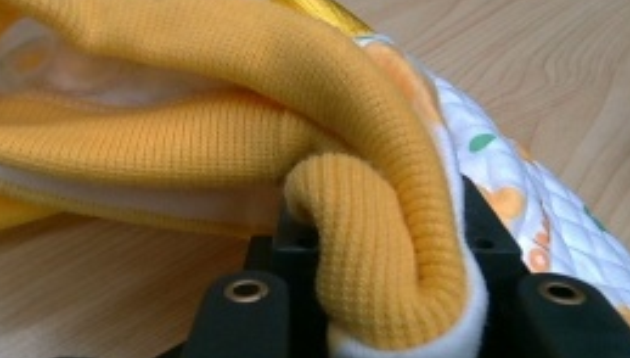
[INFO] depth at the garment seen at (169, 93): 102 mm
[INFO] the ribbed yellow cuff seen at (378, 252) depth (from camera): 72 mm
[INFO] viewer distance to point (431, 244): 74 mm
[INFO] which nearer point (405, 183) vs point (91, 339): point (405, 183)
